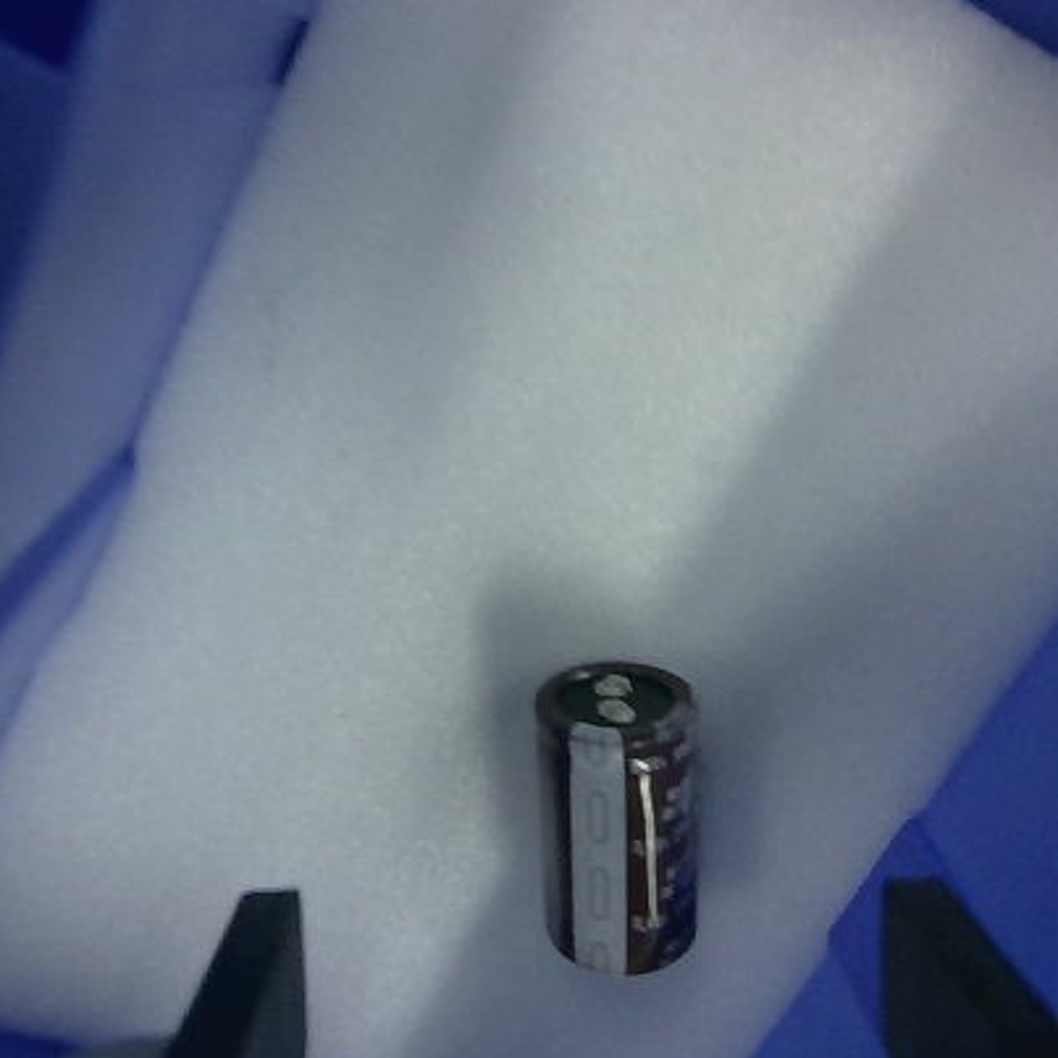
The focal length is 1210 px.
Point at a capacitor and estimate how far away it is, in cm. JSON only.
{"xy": [615, 720], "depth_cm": 22.9}
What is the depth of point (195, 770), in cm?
25.2
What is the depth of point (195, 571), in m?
0.239
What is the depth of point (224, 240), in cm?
22.1
